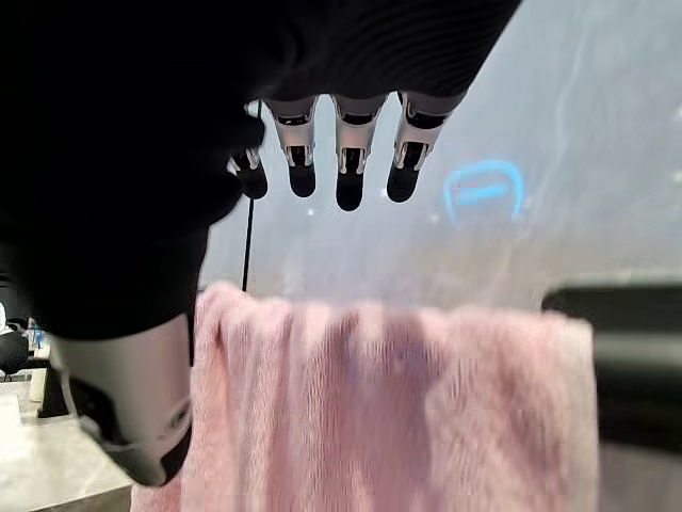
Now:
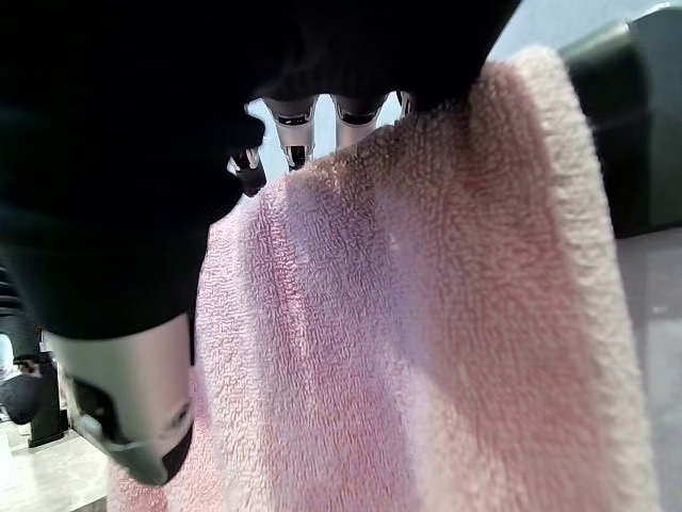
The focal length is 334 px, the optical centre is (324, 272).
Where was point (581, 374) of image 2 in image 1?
out of view
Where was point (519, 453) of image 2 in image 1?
out of view
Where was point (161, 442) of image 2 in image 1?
on the gripper
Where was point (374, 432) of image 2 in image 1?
out of view
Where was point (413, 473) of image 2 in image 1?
out of view
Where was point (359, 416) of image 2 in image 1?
out of view
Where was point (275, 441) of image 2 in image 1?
out of view
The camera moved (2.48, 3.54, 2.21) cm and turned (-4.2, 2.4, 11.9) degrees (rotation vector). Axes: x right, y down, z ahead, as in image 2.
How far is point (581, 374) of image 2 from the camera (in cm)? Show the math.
In image 1: out of view, so can't triangulate
Depth ≈ 10.7 cm
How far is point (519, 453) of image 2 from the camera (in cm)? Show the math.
In image 1: out of view, so can't triangulate
Depth ≈ 11.8 cm
